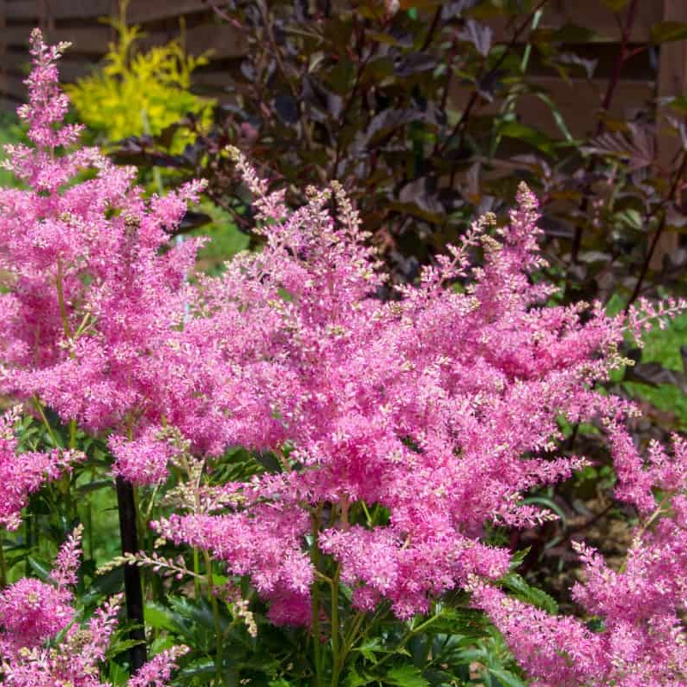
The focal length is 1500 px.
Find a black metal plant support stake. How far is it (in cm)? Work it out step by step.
Pixel: (130, 572)
Edge pixels: (120, 477), (137, 671)
Size in the image = √((137 − 120)² + (671 − 477)²) = 195 px
Real size ≈ 18.5 cm
Depth = focal length × real size ÷ size in the image = 1500 × 18.5 ÷ 195 = 142.3 cm
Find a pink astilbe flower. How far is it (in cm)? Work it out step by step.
Pixel: (391, 402)
Edge pixels: (168, 538), (592, 307)
Size in the image = √((592 − 168)² + (538 − 307)²) = 483 px
Real size ≈ 43.1 cm
Depth = focal length × real size ÷ size in the image = 1500 × 43.1 ÷ 483 = 133.9 cm
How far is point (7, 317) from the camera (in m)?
1.459
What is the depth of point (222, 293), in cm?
143.6
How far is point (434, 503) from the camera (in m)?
1.310
